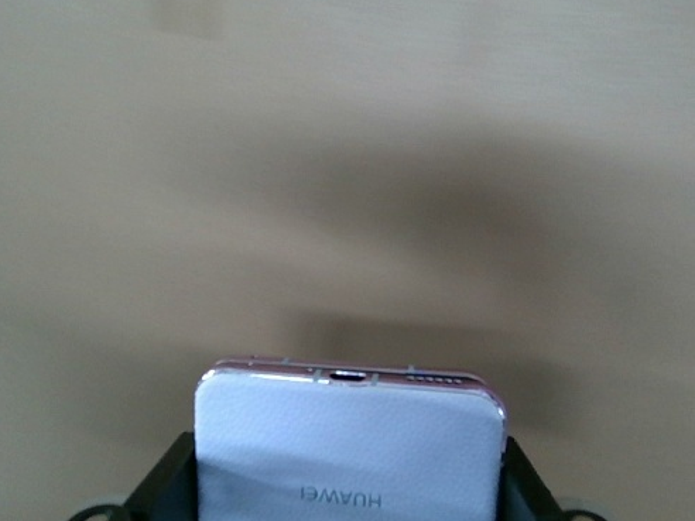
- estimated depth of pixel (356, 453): 13 centimeters
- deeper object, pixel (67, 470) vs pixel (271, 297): pixel (67, 470)
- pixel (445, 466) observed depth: 13 centimeters
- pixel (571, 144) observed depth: 17 centimeters
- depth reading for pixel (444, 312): 20 centimeters
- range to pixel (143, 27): 19 centimeters
